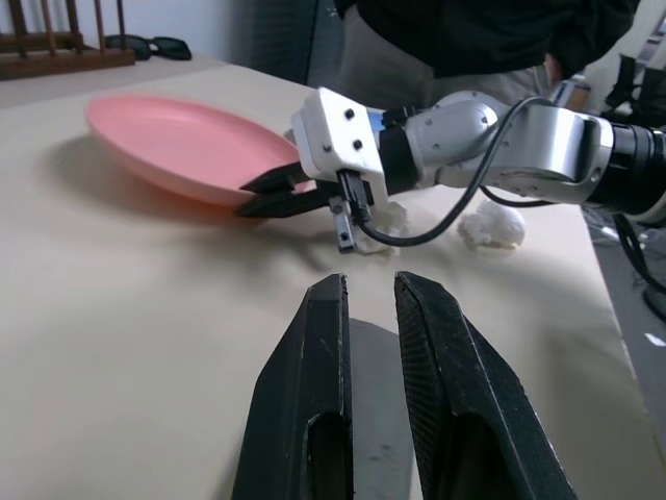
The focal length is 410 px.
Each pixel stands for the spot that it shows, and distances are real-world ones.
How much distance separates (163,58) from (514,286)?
705 mm

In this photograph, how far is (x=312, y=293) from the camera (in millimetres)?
85

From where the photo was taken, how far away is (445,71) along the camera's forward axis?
2.669 feet

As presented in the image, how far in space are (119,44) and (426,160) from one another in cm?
60.0

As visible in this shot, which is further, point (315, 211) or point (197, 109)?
point (197, 109)

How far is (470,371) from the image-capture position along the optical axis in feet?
0.210

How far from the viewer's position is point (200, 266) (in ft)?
0.881

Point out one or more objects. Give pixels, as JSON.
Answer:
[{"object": "person", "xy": [457, 47]}]

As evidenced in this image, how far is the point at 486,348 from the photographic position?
0.227 ft

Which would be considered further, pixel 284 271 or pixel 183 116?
pixel 183 116

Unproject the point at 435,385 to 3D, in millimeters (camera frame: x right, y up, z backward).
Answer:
(15, -21, -63)

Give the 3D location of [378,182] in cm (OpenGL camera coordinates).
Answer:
(2.8, 4.5, -27.1)

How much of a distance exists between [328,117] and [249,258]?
4.34 inches

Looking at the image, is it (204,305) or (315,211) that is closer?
(204,305)

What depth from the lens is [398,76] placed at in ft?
2.774

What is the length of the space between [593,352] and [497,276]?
87 mm

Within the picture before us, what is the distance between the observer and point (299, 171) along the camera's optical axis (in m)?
0.297

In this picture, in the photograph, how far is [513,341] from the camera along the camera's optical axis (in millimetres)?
274
